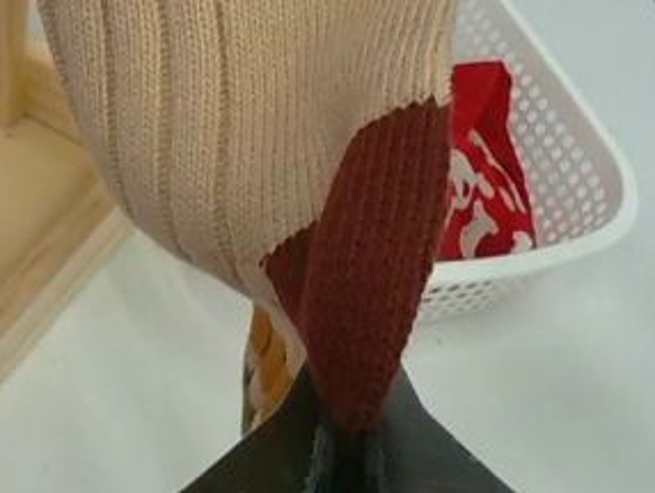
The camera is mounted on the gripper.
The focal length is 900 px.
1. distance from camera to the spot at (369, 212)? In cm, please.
11.3 centimetres.
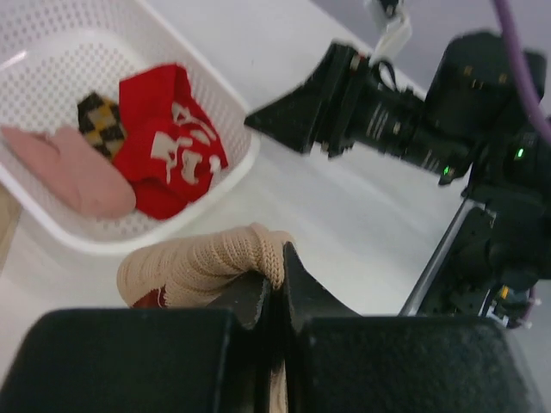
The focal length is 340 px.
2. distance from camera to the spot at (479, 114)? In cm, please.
23.9 centimetres.
